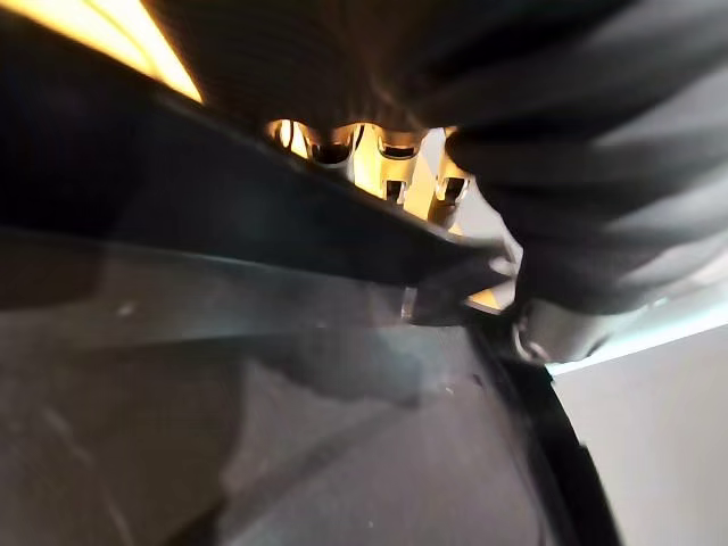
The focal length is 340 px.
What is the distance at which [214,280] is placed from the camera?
7.5 centimetres

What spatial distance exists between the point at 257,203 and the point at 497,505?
0.121 meters

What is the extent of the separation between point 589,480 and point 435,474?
98 millimetres

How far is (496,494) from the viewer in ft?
0.375

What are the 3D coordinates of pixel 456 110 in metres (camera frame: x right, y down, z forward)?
(0.015, -0.032, 0.063)

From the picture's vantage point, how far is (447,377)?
4.82 inches

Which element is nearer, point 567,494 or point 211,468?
point 211,468

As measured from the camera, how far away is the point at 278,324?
8.2 cm

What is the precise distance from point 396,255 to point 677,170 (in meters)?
0.065

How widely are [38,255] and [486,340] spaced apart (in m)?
0.144

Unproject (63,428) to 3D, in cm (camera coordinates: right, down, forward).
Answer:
(-4.7, 2.2, 5.1)

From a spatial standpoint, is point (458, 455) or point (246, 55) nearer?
point (246, 55)

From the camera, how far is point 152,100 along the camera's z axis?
5.7 cm

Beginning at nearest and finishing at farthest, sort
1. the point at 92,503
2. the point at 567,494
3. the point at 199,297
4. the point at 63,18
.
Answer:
the point at 92,503 → the point at 199,297 → the point at 63,18 → the point at 567,494

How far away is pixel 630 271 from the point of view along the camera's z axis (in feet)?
0.219

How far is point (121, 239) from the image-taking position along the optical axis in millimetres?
67

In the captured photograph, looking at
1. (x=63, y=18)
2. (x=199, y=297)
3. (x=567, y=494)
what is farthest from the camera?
(x=567, y=494)

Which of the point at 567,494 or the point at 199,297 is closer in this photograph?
the point at 199,297

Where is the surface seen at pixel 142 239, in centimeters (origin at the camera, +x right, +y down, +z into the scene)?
(-4.6, -0.9, 6.8)

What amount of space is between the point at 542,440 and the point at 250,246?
141 millimetres

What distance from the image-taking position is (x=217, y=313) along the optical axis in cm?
7.3

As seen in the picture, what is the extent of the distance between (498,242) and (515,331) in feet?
0.100

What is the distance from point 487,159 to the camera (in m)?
0.067
